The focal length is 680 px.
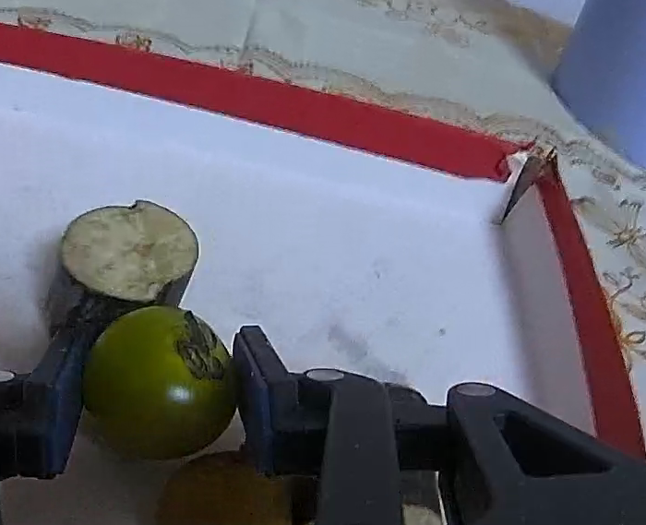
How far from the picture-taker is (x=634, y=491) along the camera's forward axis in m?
0.069

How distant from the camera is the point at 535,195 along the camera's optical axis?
0.855ft

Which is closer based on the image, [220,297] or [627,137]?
[220,297]

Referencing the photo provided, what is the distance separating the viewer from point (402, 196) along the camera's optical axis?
10.56 inches

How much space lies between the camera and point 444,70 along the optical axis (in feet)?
1.316

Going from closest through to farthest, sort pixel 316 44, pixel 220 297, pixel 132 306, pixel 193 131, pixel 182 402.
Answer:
pixel 182 402 → pixel 132 306 → pixel 220 297 → pixel 193 131 → pixel 316 44

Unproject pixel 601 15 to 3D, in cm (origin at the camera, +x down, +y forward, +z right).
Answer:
(-14.6, 39.2, 18.3)

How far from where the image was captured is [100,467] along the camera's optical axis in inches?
6.09

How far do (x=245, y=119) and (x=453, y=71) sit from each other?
0.198 m

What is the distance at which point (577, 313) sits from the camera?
0.704 ft

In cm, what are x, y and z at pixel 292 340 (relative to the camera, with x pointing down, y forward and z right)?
(2.3, 20.6, -0.9)

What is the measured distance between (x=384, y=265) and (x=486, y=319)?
41mm

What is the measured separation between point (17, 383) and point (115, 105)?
0.175m

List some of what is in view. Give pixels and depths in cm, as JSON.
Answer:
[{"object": "round green tomato", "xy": [161, 380], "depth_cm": 12.2}, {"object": "cut dark stub", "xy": [124, 263], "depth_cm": 16.5}]

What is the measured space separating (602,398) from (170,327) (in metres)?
0.131

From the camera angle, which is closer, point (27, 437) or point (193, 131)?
point (27, 437)

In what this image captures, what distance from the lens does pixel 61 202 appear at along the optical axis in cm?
21.5

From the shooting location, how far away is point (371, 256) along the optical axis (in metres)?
0.242
